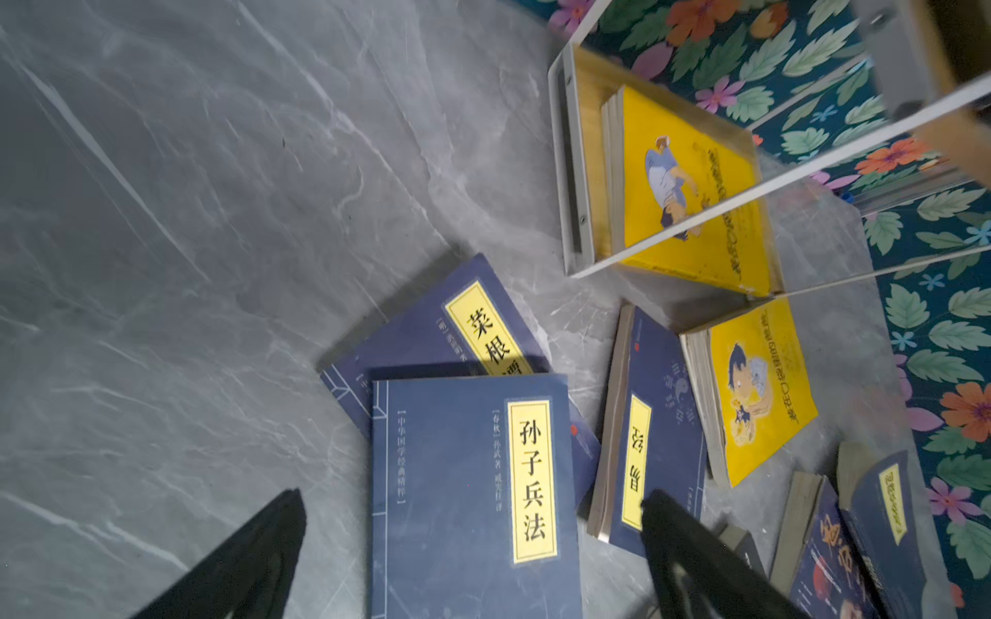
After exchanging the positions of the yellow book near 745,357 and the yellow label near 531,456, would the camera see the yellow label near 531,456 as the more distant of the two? Yes
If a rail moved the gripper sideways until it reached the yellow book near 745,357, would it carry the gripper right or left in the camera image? Right
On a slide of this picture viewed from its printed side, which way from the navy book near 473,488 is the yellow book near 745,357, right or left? Right
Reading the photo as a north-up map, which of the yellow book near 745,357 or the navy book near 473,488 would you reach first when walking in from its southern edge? The navy book
